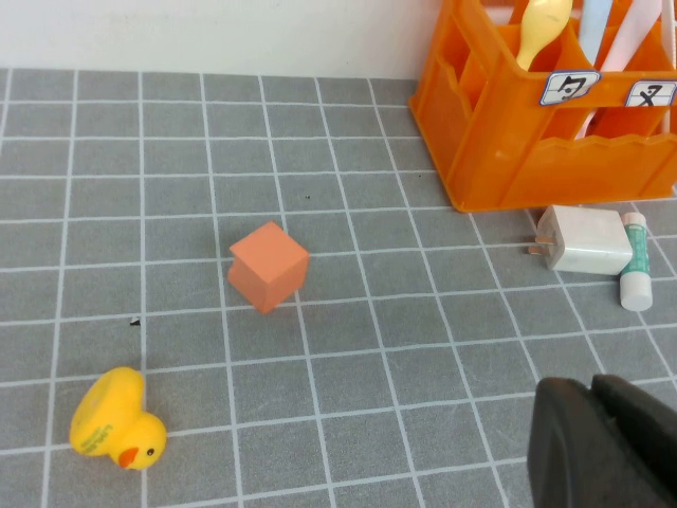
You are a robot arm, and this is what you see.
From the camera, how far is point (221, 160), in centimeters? 48.8 cm
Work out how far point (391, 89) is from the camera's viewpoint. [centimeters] 57.6 cm
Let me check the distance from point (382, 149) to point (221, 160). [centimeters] 13.2 cm
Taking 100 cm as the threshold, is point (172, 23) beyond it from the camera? no
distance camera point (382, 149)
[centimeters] 52.6 cm
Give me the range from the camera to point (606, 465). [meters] 0.082 m
